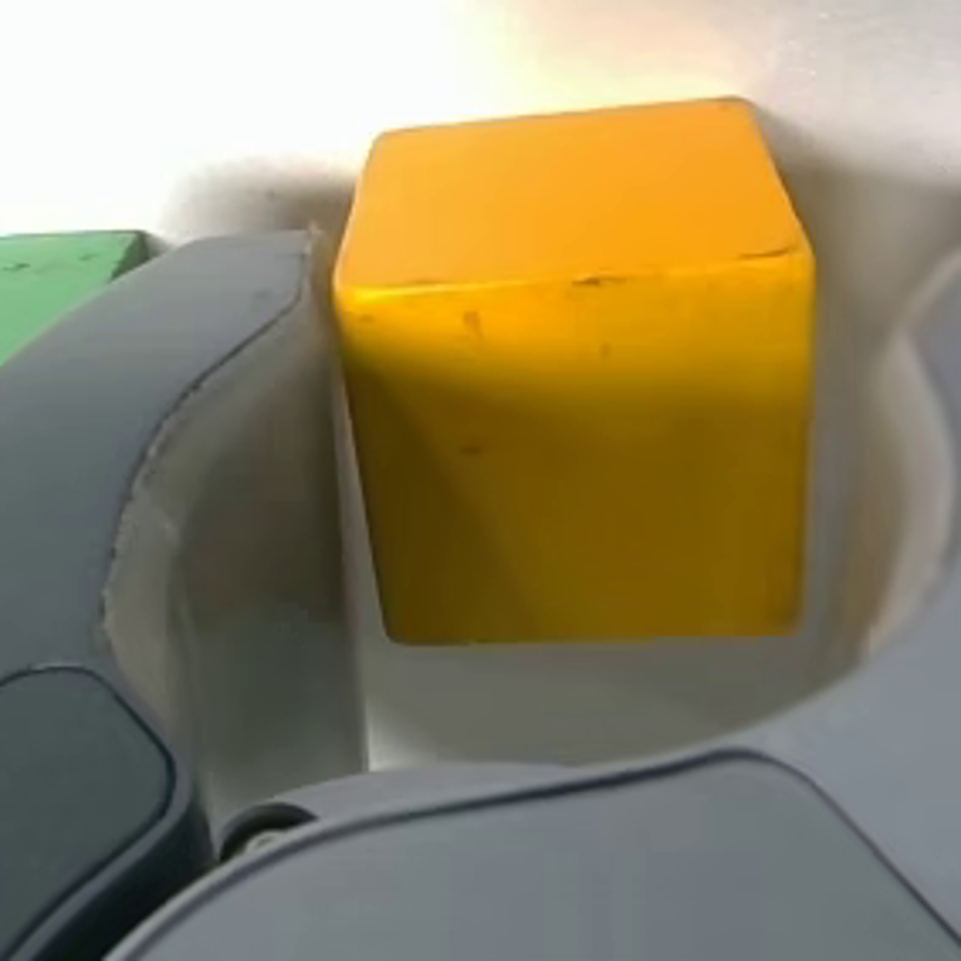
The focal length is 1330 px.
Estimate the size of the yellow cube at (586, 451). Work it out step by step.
True span ≈ 5.4 cm
Edges: (561, 115), (601, 638)
Span in pixels = √((601 − 561)² + (638 − 115)²) = 525 px
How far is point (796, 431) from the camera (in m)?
0.11
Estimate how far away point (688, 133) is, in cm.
13.3
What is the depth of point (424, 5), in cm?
13.9
